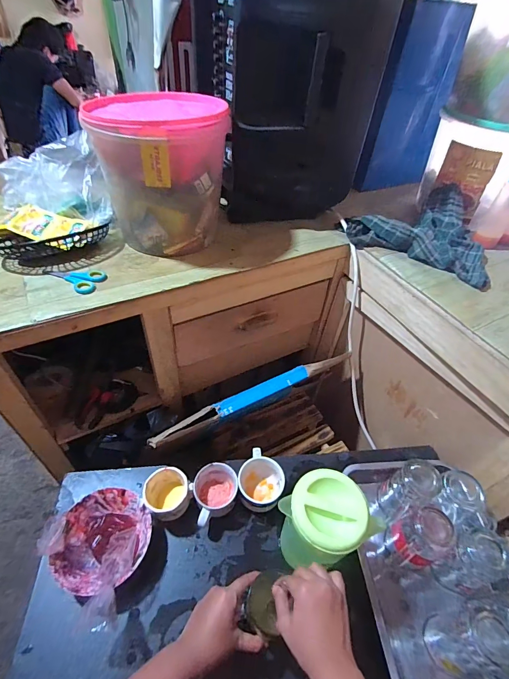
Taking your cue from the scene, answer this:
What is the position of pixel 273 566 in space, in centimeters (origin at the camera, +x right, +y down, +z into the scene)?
(3.2, 39.6, 59.0)

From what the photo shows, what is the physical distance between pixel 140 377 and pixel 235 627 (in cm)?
59.0

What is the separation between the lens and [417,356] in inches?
29.09

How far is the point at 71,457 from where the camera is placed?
812mm

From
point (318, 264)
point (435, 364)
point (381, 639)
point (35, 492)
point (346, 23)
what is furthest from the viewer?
point (35, 492)

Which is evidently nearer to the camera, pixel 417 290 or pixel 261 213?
pixel 417 290

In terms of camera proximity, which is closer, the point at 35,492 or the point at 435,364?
the point at 435,364

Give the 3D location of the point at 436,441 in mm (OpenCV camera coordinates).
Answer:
(419, 233, 776)

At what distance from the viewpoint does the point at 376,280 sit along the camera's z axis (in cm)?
76.6

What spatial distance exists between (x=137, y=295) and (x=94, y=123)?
27.7 centimetres

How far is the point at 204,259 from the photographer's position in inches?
28.11

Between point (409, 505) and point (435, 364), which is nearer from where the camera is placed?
point (409, 505)

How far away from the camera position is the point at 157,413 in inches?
28.68

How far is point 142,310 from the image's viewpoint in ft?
2.09

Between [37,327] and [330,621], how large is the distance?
594 mm

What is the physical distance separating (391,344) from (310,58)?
598 millimetres

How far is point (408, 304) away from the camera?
0.70 metres

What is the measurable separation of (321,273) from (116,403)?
58.6cm

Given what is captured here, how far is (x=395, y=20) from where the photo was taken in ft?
1.99

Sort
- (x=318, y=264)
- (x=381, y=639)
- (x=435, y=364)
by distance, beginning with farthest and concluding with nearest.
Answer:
(x=318, y=264)
(x=435, y=364)
(x=381, y=639)

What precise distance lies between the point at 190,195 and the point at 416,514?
0.70m

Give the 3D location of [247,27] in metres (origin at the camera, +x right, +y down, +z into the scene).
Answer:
(-0.012, -0.509, 0.552)

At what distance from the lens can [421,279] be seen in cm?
70.7
